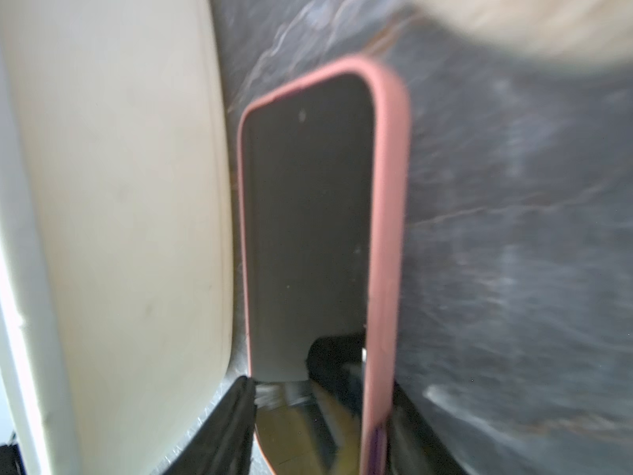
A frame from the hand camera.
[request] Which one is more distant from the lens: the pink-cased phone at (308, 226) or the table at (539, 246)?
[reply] the pink-cased phone
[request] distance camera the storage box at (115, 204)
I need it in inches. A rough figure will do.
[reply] 3 in
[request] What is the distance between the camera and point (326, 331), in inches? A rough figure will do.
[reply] 4 in
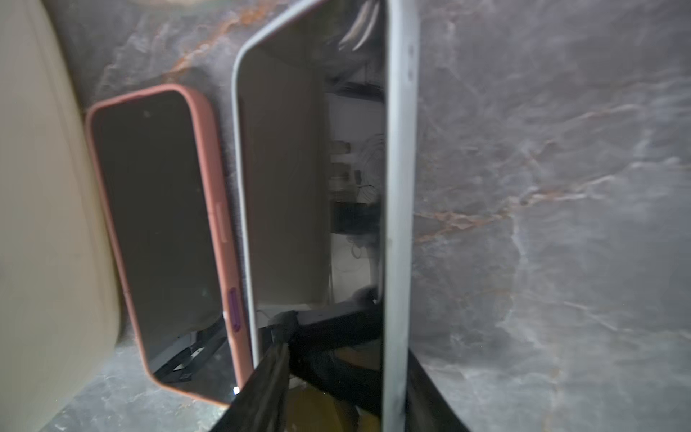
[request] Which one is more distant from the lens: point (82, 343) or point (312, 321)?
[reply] point (82, 343)
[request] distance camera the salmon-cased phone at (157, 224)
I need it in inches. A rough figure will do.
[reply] 5 in
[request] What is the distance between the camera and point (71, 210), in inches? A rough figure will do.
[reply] 5 in
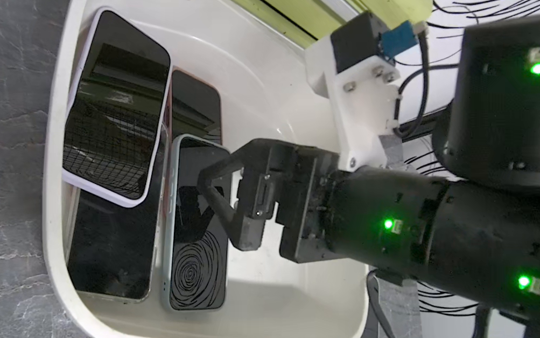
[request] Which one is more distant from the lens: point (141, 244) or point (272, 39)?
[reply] point (272, 39)
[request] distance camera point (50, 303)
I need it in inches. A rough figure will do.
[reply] 9 in
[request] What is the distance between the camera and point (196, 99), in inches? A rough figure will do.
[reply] 15 in
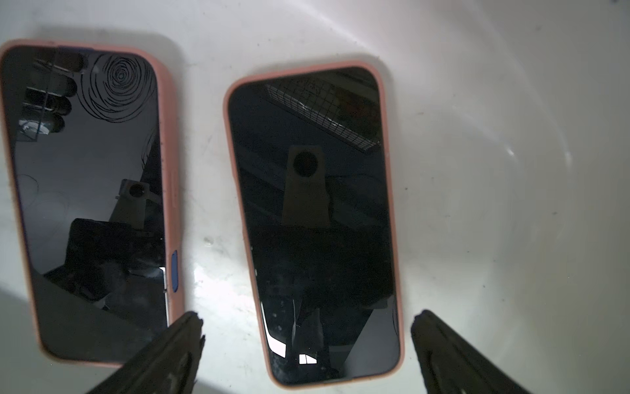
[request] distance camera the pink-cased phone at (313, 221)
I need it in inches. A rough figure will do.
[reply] 4 in
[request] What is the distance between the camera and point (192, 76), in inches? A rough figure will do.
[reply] 4 in
